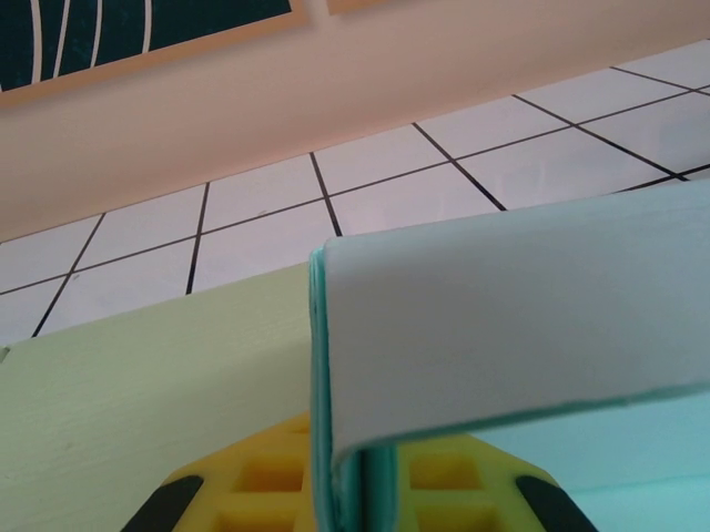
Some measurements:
Query: Looking at this photo, is the spot at (426, 474) farther from the camera than the spot at (435, 105)?
Result: no
Query: how far away is the spot at (93, 87) from the camera in this shot
Give it in metres. Answer in a sentence.
Result: The camera sees the spot at (93, 87) at a depth of 0.381 m.
Query: Between the spot at (492, 169) and the spot at (646, 23), which is nearer the lens? Answer in a sentence.
Result: Between the spot at (646, 23) and the spot at (492, 169), the one that comes first in depth is the spot at (492, 169).
Query: distance from camera to the spot at (235, 81), in metres? Answer in a sentence.
Result: The z-distance from the camera to the spot at (235, 81) is 0.399 m.
Query: Distance of the spot at (89, 170) from camera < 0.19 m?
Result: no
